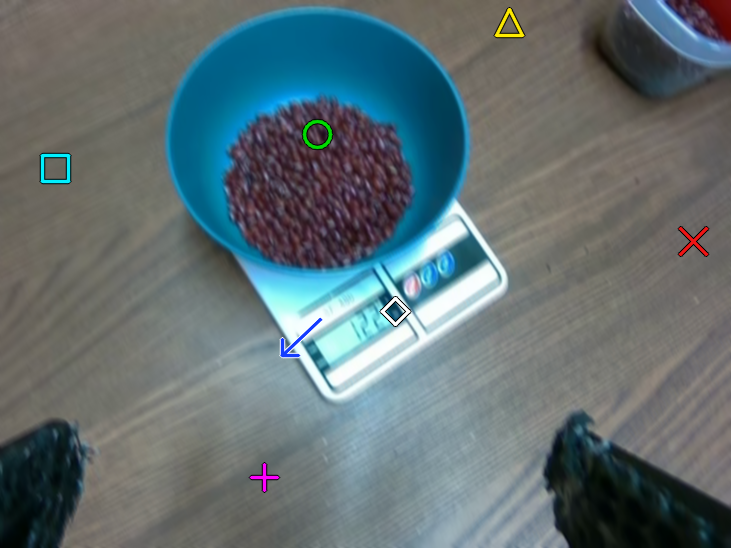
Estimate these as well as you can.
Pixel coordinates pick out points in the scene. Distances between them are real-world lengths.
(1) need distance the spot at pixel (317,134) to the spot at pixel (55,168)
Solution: 0.208 m
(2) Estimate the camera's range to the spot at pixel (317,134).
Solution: 0.335 m
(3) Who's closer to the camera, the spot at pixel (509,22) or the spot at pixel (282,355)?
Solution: the spot at pixel (282,355)
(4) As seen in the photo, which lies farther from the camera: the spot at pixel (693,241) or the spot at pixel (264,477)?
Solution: the spot at pixel (693,241)
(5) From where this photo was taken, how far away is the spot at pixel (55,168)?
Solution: 0.360 m
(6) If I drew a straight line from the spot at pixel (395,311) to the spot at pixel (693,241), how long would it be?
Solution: 0.240 m
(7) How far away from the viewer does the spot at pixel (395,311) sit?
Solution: 0.336 m
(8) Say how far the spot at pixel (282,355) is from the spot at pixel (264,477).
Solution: 0.079 m
